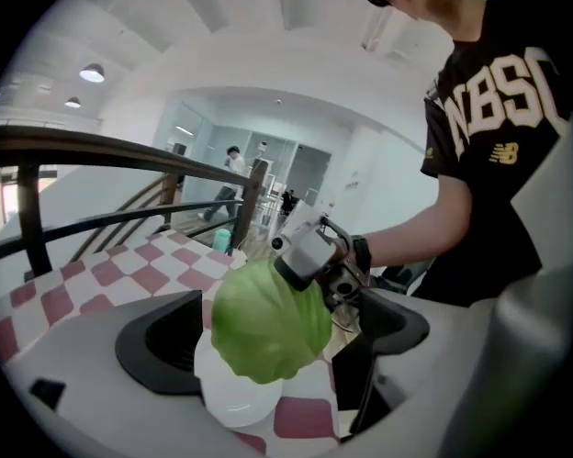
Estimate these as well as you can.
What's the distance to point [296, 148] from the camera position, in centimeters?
around 317.6 cm
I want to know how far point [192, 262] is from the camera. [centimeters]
around 36.9 cm
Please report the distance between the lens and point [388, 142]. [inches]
around 50.7 in
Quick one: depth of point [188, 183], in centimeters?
around 328.1 cm
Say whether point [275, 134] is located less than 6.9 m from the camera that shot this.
yes
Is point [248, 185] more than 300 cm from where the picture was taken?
no
